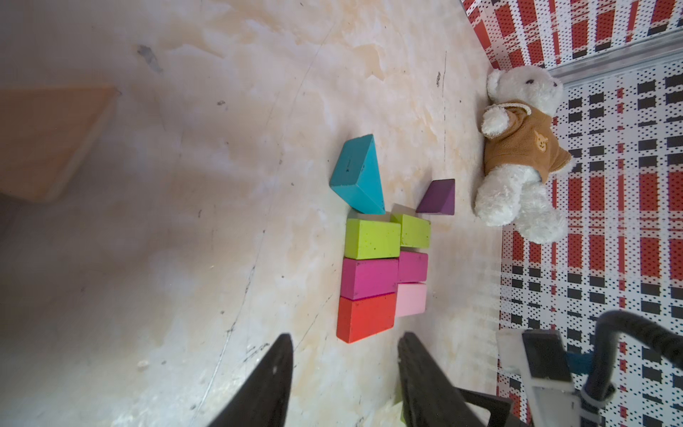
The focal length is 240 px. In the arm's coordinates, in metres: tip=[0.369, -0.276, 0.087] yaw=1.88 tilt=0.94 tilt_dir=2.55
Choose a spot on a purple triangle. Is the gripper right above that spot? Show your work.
Purple triangle: at (437, 202)
Going straight down, the gripper lands at: (258, 306)
Error right in the image ≈ 0.200 m
Error up in the image ≈ 0.070 m
Image right, in the arm's axes = (cos(yaw), sin(yaw)) = (cos(1.88), sin(1.88)) = (-0.304, 0.953)
Image up, in the arm's axes = (-sin(yaw), cos(yaw)) = (-0.953, -0.304)
Move = error right · image right + error up · image up = 0.200 · (-0.304, 0.953) + 0.070 · (-0.953, -0.304) = (-0.128, 0.169) m
Goal = tip + move = (0.369, -0.276) + (-0.128, 0.169) = (0.241, -0.107) m
Length of the move = √((-0.128)² + 0.169²) = 0.212 m
Lined up (within 0.02 m)? 0.212 ≥ 0.02, so no
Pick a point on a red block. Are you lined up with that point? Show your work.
Red block: at (366, 317)
Going straight down, the gripper lands at: (258, 306)
Error right in the image ≈ 0.085 m
Error up in the image ≈ -0.024 m
Image right, in the arm's axes = (cos(yaw), sin(yaw)) = (cos(1.88), sin(1.88)) = (-0.304, 0.953)
Image up, in the arm's axes = (-sin(yaw), cos(yaw)) = (-0.953, -0.304)
Move = error right · image right + error up · image up = 0.085 · (-0.304, 0.953) + (-0.024) · (-0.953, -0.304) = (-0.003, 0.088) m
Goal = tip + move = (0.369, -0.276) + (-0.003, 0.088) = (0.366, -0.188) m
Length of the move = √((-0.003)² + 0.088²) = 0.088 m
Lined up (within 0.02 m)? 0.088 ≥ 0.02, so no
